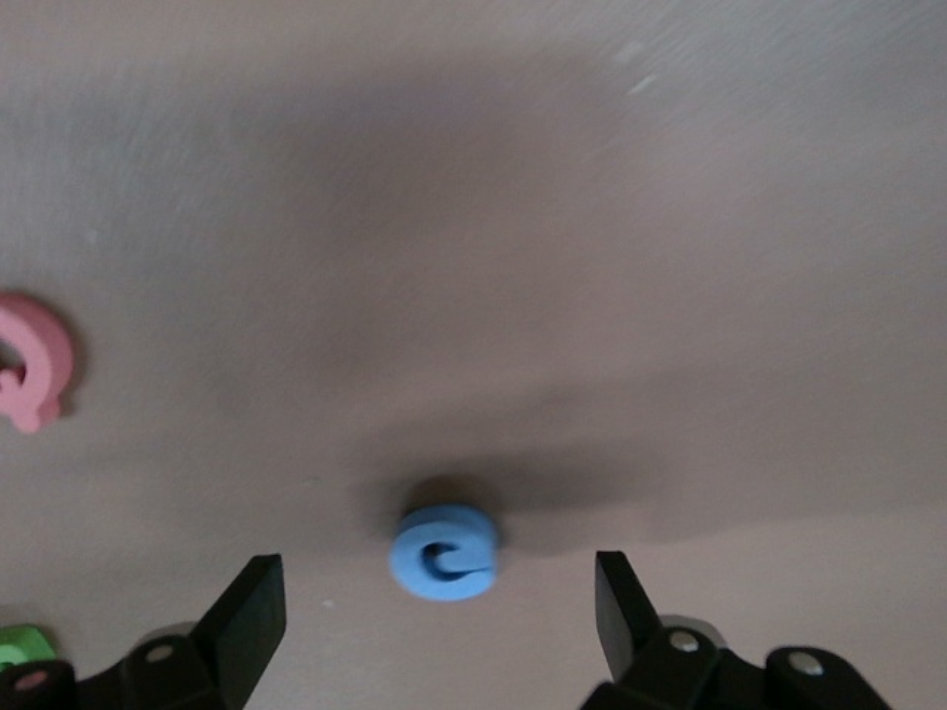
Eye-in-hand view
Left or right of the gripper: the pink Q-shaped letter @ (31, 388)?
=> For the pink Q-shaped letter @ (31, 388), it's left.
